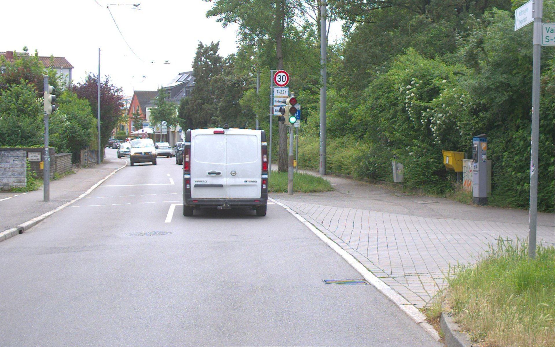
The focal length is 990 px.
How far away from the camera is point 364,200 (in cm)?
2848

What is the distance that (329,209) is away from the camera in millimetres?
24359

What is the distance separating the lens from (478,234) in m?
19.8

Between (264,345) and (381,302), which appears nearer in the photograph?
(264,345)

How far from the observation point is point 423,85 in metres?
29.5

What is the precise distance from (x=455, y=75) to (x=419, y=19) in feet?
29.0

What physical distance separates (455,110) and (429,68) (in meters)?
1.98

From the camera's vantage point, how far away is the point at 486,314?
8241 millimetres

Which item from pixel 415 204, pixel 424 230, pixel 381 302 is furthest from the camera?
pixel 415 204

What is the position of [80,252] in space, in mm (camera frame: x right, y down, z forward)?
(-3021, 1268, 15310)

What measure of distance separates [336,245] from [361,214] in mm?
7465

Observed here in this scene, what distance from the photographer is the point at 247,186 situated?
20688 millimetres

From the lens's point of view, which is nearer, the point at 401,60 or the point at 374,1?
the point at 401,60

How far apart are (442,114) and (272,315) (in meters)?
20.5

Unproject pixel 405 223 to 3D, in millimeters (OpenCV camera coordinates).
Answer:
(2796, 1143, 21303)

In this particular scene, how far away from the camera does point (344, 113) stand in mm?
47186

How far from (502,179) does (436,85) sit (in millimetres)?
3386

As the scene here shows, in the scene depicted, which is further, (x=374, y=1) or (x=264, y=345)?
(x=374, y=1)

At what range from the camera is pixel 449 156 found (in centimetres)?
2966

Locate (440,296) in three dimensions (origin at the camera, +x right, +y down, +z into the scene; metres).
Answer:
(1.74, 1.33, 10.45)

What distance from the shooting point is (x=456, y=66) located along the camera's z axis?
31.5m

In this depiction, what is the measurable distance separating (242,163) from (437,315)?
12.1 m

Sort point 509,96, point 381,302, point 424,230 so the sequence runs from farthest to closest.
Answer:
point 509,96 > point 424,230 > point 381,302
